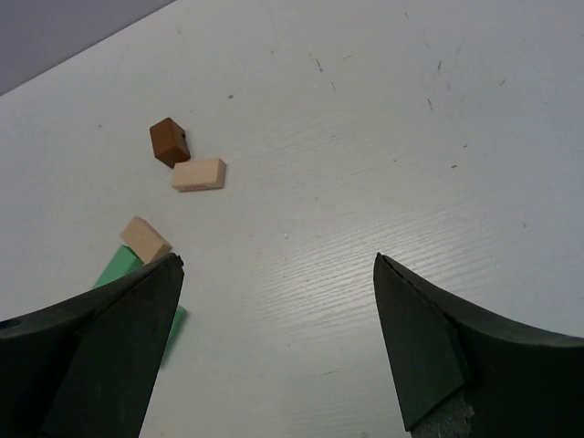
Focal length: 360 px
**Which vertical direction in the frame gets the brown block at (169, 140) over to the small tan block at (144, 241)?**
down

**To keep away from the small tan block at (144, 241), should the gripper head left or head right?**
right

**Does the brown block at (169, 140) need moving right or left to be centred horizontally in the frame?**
right

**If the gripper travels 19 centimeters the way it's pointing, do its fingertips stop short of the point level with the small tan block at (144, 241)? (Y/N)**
N

